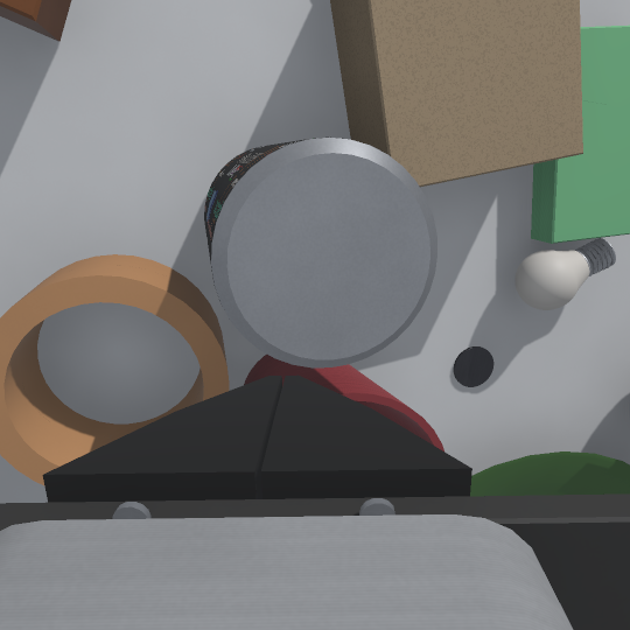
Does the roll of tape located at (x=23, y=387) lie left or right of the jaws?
left
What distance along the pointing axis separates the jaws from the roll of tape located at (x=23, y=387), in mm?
94
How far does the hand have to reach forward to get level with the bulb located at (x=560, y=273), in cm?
14.6
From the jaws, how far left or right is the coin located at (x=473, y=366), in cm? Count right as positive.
9.5
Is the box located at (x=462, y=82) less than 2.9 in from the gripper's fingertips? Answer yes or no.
no
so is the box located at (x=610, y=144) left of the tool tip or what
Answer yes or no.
no
